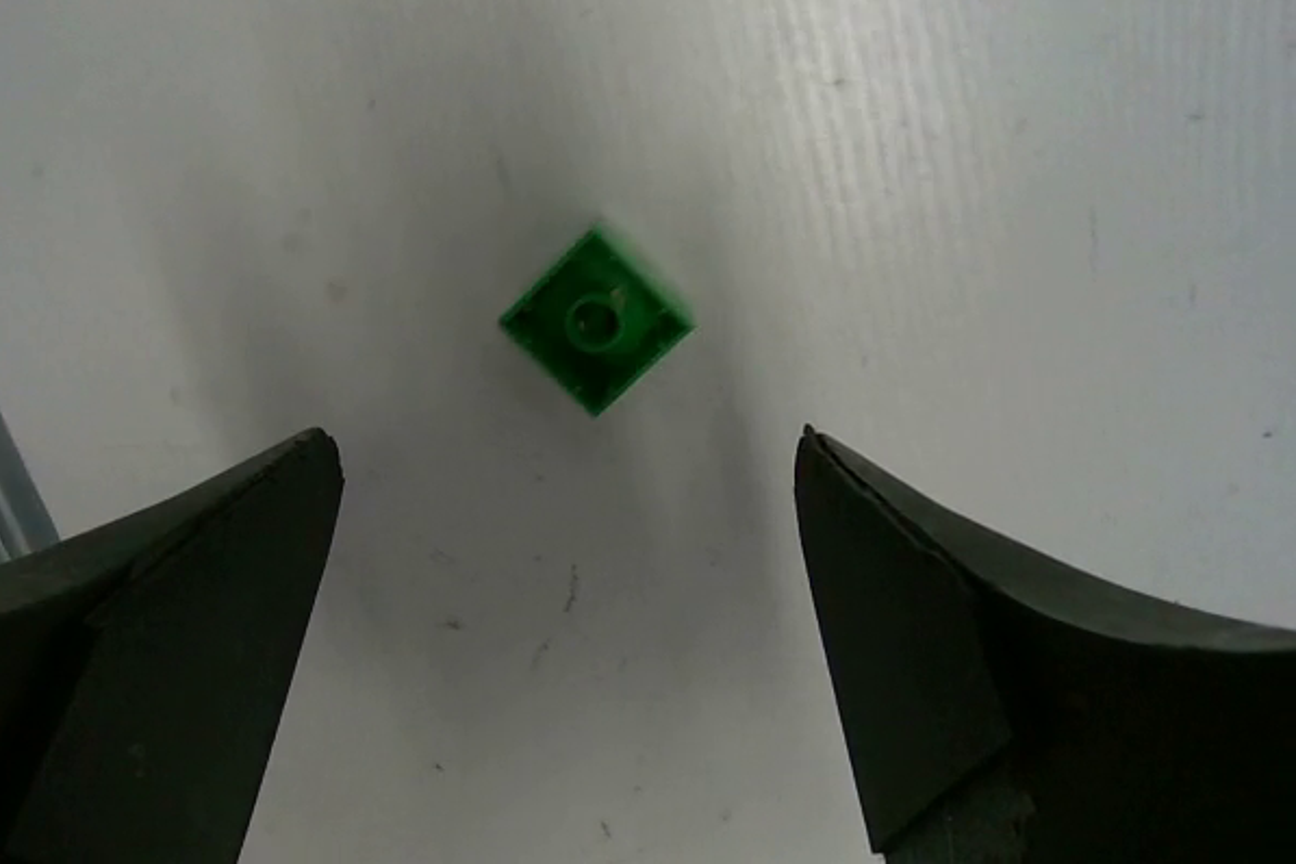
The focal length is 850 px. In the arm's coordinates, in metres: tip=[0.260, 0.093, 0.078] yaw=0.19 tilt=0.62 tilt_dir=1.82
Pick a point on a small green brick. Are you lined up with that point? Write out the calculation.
Small green brick: pixel (595, 320)
Spot straight below the gripper: (584, 372)
Error right in the image ≈ 0.002 m
Error up in the image ≈ 0.013 m
Image right, in the arm's axes = (cos(yaw), sin(yaw)) = (cos(0.19), sin(0.19)) = (0.982, 0.189)
Image up, in the arm's axes = (-sin(yaw), cos(yaw)) = (-0.189, 0.982)
Move = error right · image right + error up · image up = 0.002 · (0.982, 0.189) + 0.013 · (-0.189, 0.982) = (0.000, 0.013) m
New position = tip + move = (0.260, 0.093) + (0.000, 0.013) = (0.260, 0.106) m
Distance to move = √(0.000² + 0.013²) = 0.013 m
Lined up (within 0.02 m)? 0.013 < 0.02, so yes
